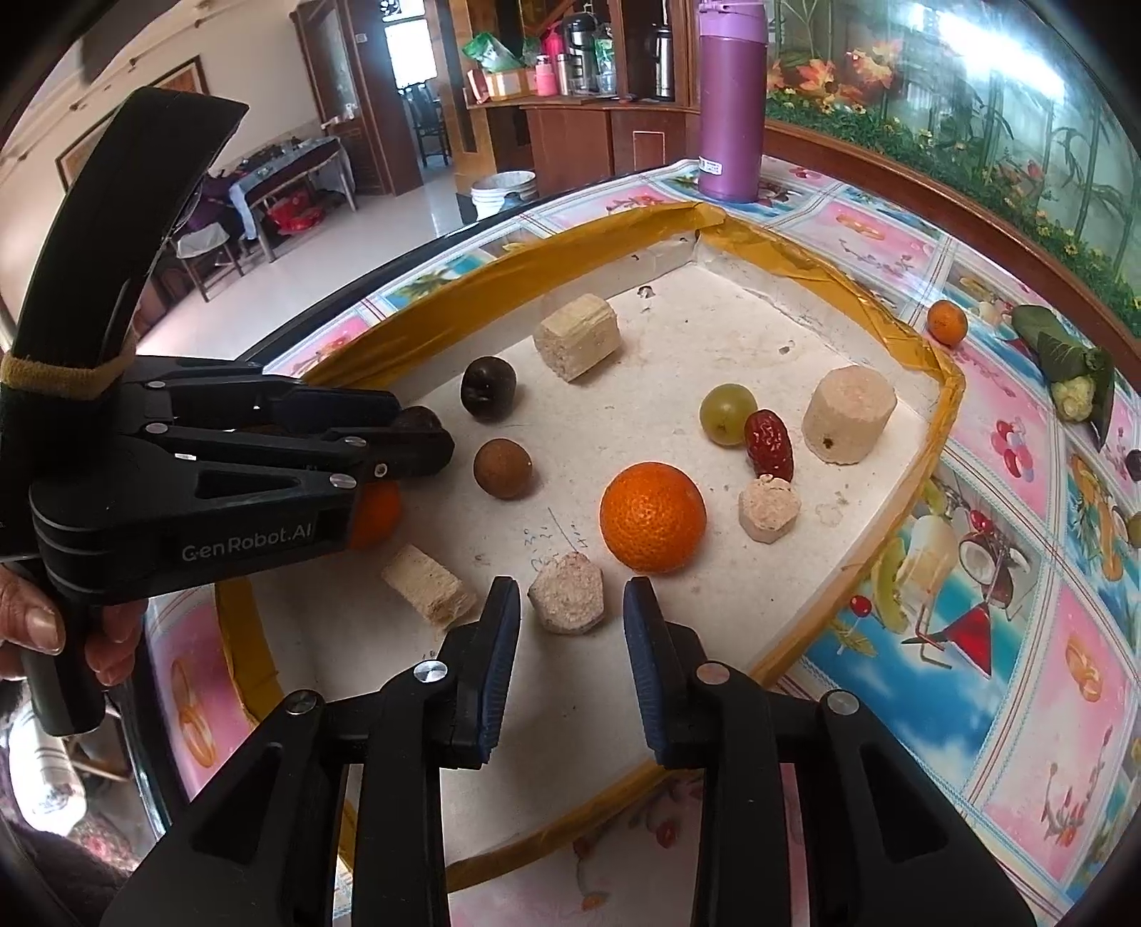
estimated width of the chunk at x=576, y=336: 4 cm
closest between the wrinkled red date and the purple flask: the wrinkled red date
